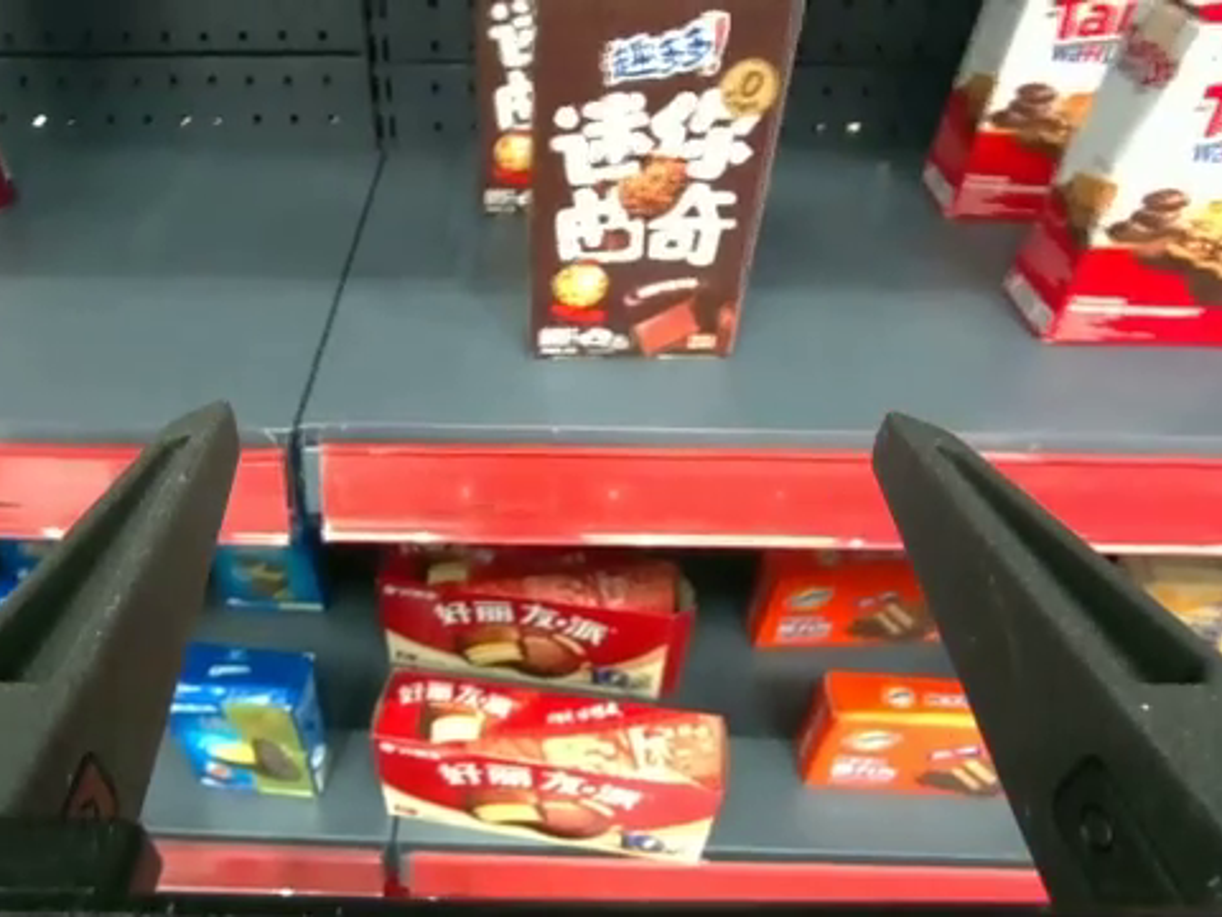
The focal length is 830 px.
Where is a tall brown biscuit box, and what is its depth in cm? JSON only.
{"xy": [663, 72], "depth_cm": 29.1}
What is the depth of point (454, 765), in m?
0.572
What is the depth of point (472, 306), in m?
0.406
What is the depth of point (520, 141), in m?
0.438
